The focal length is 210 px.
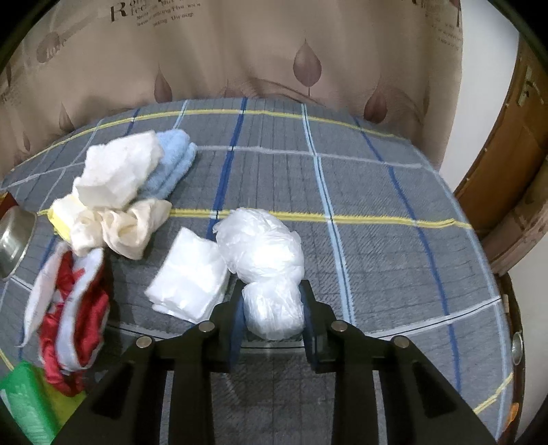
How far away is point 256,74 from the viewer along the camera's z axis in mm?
292

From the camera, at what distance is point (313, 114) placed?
0.319m

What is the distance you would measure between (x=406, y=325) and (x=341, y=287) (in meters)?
0.062

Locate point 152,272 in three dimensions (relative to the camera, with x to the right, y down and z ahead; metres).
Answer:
(-0.093, 0.031, 0.141)

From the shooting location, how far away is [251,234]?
10.9 centimetres

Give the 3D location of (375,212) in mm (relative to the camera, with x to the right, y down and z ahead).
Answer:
(104, -20, 198)

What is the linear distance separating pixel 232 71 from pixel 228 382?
0.415 meters

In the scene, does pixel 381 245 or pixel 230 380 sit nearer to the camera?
pixel 230 380

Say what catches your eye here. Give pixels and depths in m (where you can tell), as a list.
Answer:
- white cloth (116, 171): 0.117 m
- blue towel (171, 168): 0.186 m
- green packet (24, 401)
- wooden door (514, 154)
- cream cloth (130, 226): 0.127 m
- crumpled clear plastic bag (264, 253)

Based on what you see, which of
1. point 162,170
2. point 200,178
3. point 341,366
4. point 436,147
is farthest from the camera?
point 436,147

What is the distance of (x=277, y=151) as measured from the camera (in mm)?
248

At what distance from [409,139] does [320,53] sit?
0.862 ft

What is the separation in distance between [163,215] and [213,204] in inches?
1.87

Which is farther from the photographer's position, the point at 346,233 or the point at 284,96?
the point at 284,96

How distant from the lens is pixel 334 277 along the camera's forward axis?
0.499 ft

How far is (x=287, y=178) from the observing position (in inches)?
8.52

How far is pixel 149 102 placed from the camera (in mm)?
304

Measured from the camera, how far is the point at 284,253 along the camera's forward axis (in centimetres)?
10.3
